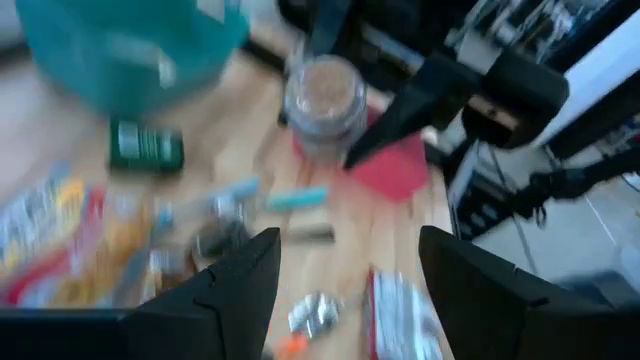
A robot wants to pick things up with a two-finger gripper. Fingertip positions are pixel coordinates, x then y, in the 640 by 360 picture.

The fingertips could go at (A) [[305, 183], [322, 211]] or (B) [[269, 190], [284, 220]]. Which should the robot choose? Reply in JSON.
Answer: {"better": "A", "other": "slips"}

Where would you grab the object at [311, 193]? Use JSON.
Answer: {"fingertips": [[303, 181], [322, 213]]}

